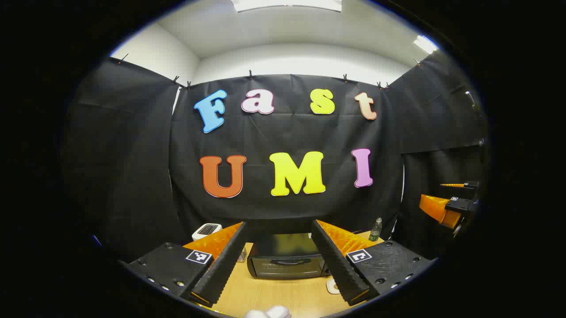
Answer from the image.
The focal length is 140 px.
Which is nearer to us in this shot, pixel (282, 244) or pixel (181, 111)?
pixel (282, 244)
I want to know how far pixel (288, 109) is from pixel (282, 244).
31.3 in
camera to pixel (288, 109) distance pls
31.3 in
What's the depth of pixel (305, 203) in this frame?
29.5 in
